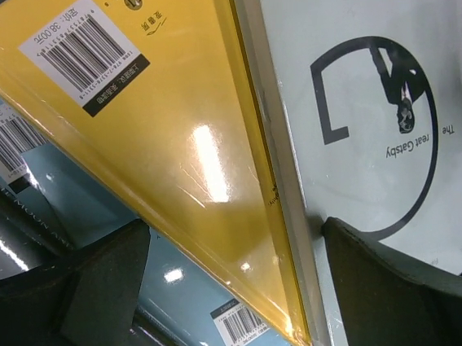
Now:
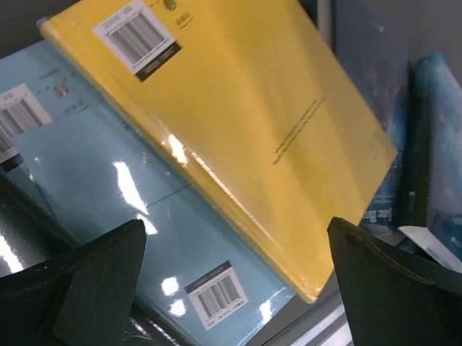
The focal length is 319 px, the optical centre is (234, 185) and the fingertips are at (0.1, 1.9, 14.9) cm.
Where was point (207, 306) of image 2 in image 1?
[232, 331]
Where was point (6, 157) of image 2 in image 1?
[15, 176]
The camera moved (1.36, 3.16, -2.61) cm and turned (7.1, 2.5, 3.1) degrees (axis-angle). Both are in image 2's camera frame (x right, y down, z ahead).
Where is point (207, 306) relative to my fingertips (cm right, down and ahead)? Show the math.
Same point in image 1: (232, 331)
Lens distortion: small
Corrected for the turn = (232, 331) rotated by (-7.1, -2.5, -3.1) degrees = (227, 382)
Parallax in y = 382 − 306 = 76 px
Pixels from centre = 382 − 185 = 197 px
Depth = (focal length × move down − pixels from centre × move ahead) / parallax = (319 × 3.16 − 197 × (-2.61)) / 76 = (1008.04 − (-514.17)) / 76 = 1522.21 / 76 = 20.0 cm
Right of the camera = (x − centre x) × depth / focal length = (207 − 234) × 20.0 / 319 = -1.7 cm
Down from the camera = (y − centre y) × depth / focal length = (306 − 185) × 20.0 / 319 = 7.6 cm
From the fingertips = (right, down, depth) − fingertips = (-1.7, 7.6, 20.0) − (0.1, 1.9, 14.9) = (-1.8, 5.7, 5.1) cm
Would closing now pinch that exact spot? no
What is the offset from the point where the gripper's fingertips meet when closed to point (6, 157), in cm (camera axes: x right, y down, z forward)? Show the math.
Same point in image 1: (15, 176)
Lens distortion: small
Corrected for the turn = (15, 176) rotated by (-7.1, -2.5, -3.1) degrees = (-7, 229)
Parallax in y = 229 − 157 = 72 px
Pixels from centre = 229 − 185 = 44 px
Depth = (focal length × move down − pixels from centre × move ahead) / parallax = (319 × 3.16 − 44 × (-2.61)) / 72 = (1008.04 − (-114.84)) / 72 = 1122.88 / 72 = 15.6 cm
Right of the camera ≈ -11.3 cm
Down from the camera ≈ -1.4 cm
From the fingertips = (right, down, depth) − fingertips = (-11.3, -1.4, 15.6) − (0.1, 1.9, 14.9) = (-11.4, -3.3, 0.7) cm
Would closing now pinch that exact spot? no
